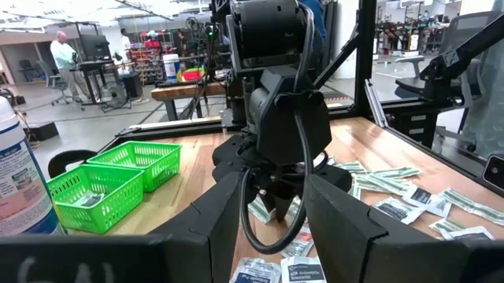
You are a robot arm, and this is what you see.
Tell me which way, left or right, the TCP should go for the white packet at column 302, row 268.
Answer: Right
what correction lines the end effector up with the green-and-white strip packet at column 475, row 208? horizontal and vertical
Round it.
Answer: 12 inches right, 6 inches down
Please estimate the fingertips' distance from the green bin at column 158, row 166. Round it.
Answer: Around 16 inches
Say the depth of the green-and-white strip packet at column 475, row 208. Round it.
Answer: Around 14 inches
How far above or below the gripper's pointing line is the white packet at column 302, row 268 in the wrist camera image? Round it.
Answer: 7 inches down
With 8 inches more along my pointing direction, would I still be short of the white packet at column 302, row 268?
Answer: No
